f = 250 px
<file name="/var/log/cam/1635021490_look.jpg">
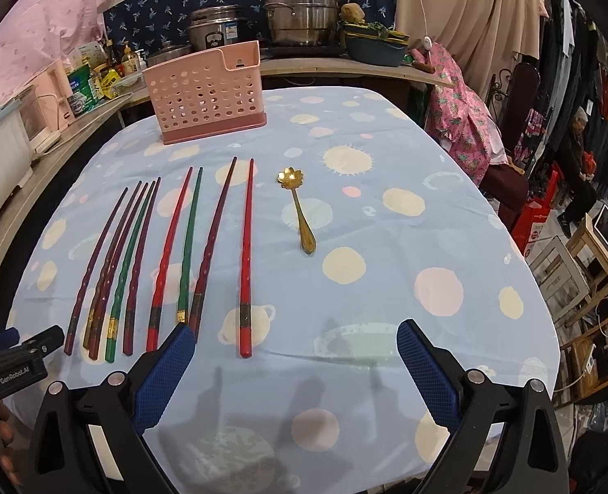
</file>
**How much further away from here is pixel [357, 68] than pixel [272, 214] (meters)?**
approx. 0.367 meters

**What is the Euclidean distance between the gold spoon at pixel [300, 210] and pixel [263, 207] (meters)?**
approx. 0.037 meters

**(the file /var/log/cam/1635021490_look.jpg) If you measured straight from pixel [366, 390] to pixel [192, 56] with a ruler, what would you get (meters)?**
approx. 0.439 meters

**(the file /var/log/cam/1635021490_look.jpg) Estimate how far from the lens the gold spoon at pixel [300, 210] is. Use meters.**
approx. 0.248 meters

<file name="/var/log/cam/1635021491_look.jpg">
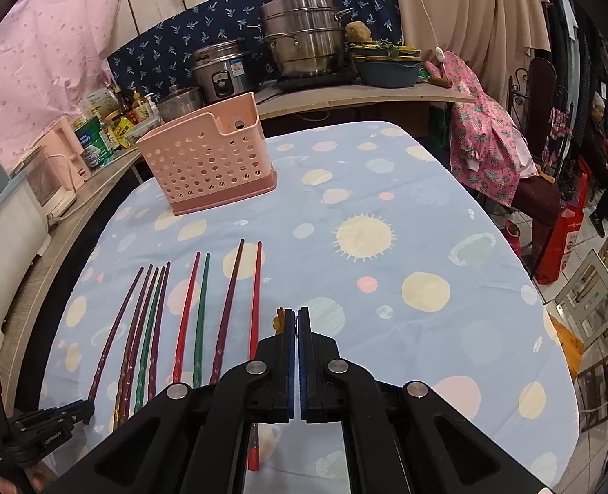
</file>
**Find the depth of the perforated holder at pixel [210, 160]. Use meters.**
approx. 0.332 meters

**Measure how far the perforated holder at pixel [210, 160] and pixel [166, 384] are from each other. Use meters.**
approx. 0.293 meters

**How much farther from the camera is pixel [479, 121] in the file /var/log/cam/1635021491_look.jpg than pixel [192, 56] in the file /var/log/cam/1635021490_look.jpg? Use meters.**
0.401 meters

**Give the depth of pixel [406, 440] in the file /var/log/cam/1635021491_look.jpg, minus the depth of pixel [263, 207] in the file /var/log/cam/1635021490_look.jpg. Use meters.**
-0.200 meters

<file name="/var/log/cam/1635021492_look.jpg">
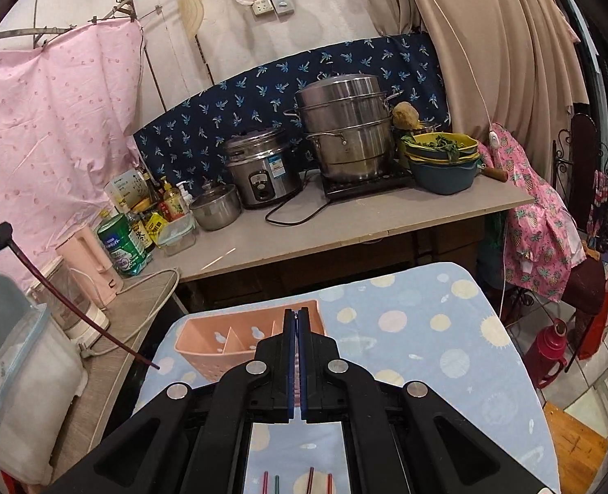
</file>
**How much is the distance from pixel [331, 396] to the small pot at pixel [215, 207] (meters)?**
approx. 0.836 meters

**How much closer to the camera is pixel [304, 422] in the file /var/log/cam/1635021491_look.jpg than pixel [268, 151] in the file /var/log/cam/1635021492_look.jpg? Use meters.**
0.641 meters

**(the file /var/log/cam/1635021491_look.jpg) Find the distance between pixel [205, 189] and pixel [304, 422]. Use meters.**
approx. 0.338 meters

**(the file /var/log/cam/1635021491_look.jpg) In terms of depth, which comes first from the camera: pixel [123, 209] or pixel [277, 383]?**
pixel [277, 383]

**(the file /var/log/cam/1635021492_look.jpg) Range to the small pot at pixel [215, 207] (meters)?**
approx. 0.823 meters

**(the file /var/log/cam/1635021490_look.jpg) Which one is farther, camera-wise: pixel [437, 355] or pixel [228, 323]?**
pixel [228, 323]

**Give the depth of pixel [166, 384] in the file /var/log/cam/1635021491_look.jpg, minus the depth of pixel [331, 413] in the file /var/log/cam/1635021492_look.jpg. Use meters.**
0.130 meters

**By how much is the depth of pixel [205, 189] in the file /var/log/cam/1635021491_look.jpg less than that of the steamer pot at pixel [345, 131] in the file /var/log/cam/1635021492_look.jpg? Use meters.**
0.285 meters

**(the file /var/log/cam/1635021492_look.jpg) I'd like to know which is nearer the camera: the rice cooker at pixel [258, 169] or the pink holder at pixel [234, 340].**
the pink holder

